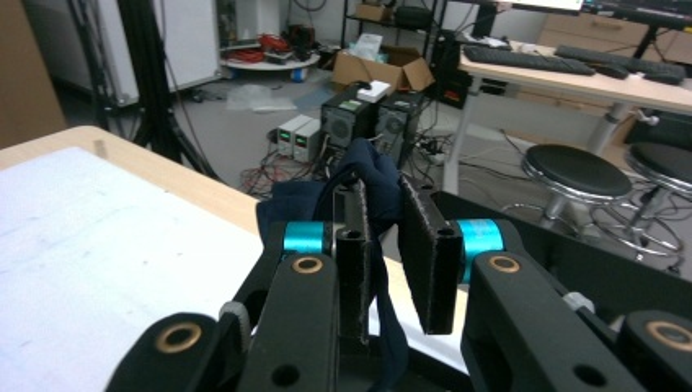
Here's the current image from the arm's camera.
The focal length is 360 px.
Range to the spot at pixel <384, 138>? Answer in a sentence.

The camera sees the spot at pixel <384, 138> at a depth of 1.68 meters.

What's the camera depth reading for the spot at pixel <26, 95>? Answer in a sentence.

In camera coordinates, the spot at pixel <26, 95> has a depth of 1.49 meters.

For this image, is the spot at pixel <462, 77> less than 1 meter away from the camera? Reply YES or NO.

NO

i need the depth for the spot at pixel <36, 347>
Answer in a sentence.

From where the picture was taken, the spot at pixel <36, 347> is about 0.27 meters away.

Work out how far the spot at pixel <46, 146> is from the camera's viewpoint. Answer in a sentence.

The spot at pixel <46, 146> sits 0.53 meters from the camera.

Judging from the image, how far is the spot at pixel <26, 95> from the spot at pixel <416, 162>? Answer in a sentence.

A straight line from the spot at pixel <26, 95> to the spot at pixel <416, 162> would be 1.80 meters long.

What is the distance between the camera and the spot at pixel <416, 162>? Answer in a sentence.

The spot at pixel <416, 162> has a depth from the camera of 1.91 meters.

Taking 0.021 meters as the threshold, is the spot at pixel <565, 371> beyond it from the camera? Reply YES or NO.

YES

